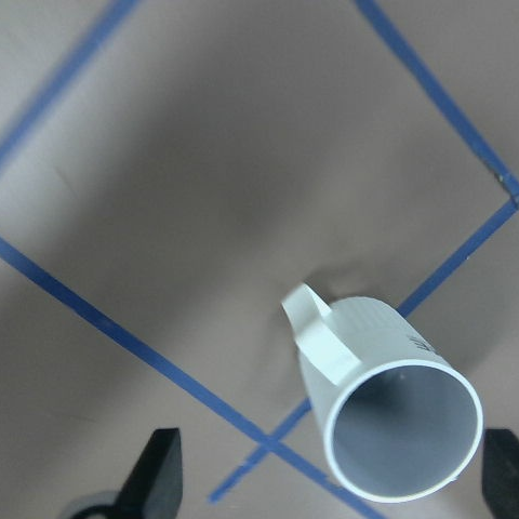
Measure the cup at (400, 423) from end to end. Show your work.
True size ≈ 12.4 cm
Endpoints: (364, 298), (422, 496)
Apparent size = √((422 − 364)² + (496 − 298)²) = 206 px
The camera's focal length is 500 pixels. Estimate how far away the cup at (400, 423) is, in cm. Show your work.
Depth = focal length × true size / apparent size = 500 × 12.4 / 206 = 30.1 cm
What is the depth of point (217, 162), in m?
0.31
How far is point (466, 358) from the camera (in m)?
0.37
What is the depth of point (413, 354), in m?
0.27
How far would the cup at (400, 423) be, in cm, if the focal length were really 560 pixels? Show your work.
Depth = focal length × true size / apparent size = 560 × 12.4 / 206 = 33.7 cm
